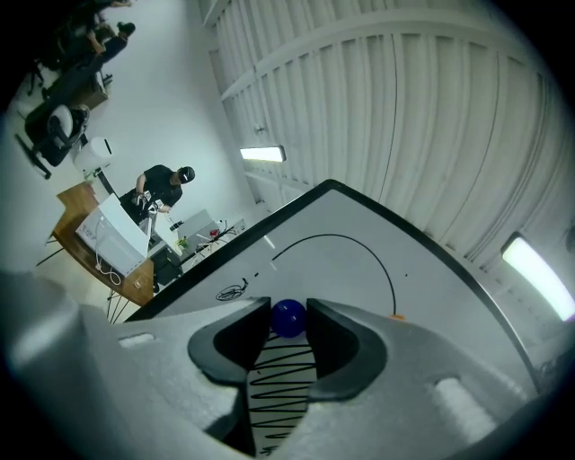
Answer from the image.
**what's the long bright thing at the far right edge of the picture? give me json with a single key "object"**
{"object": "ceiling light"}

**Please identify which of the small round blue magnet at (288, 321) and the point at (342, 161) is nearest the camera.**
small round blue magnet at (288, 321)

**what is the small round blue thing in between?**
it's between the two black fingertips of the gripper.

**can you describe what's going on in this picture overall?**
it's a tilted fisheye view from a gripper in front of a whiteboard with black marker drawings on it, with a small round blue object at its fingertips. behind the board there's a room with a white ribbed ceiling and bright lights. on the left, a person in black clothes and a cap is near some desks and equipment, with other people and office chairs further up.

